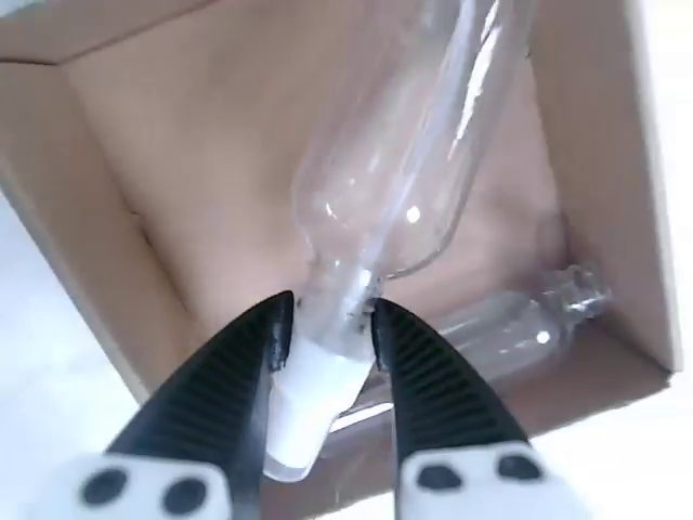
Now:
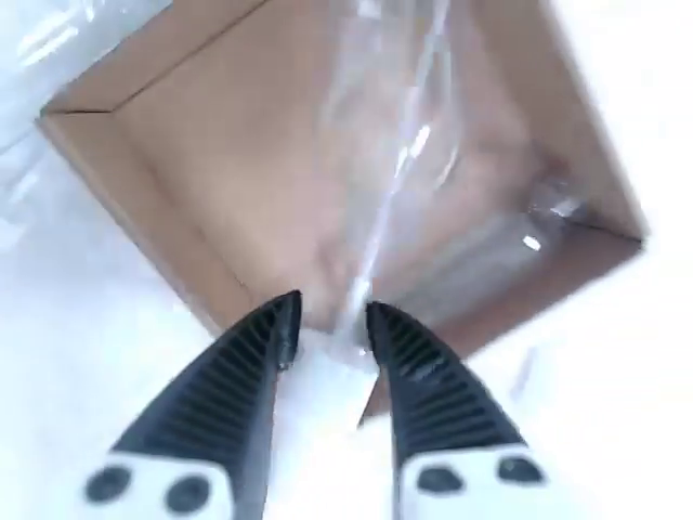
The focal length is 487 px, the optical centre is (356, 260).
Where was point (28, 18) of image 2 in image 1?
out of view
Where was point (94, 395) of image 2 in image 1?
[47, 299]
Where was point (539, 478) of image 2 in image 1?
on the gripper
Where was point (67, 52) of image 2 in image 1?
out of view
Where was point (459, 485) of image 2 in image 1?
on the gripper
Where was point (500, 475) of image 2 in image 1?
on the gripper
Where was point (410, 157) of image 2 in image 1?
moved
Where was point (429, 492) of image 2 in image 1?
on the gripper
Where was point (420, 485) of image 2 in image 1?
on the gripper
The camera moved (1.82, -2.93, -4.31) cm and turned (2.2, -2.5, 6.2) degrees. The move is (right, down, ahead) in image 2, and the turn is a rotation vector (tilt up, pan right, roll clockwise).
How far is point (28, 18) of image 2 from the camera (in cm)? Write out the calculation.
In image 1: out of view, so can't triangulate
Estimated depth ≈ 18.1 cm
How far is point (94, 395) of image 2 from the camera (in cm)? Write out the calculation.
In image 1: (47, 299)
Lens distortion: small
Corrected for the turn = (47, 299) rotated by (-2.2, 2.5, -6.2) degrees = (81, 348)
Disparity in y = 348 - 395 = -47 px
Pixels from centre = 348 - 260 = 88 px
Depth = (focal length · move down - pixels from centre · move ahead) / disparity = (487 · (-2.93) - 88 · (-4.31)) / (-47) = (-1426.91 - (-379.28)) / (-47) = -1047.63 / (-47) = 22.3 cm
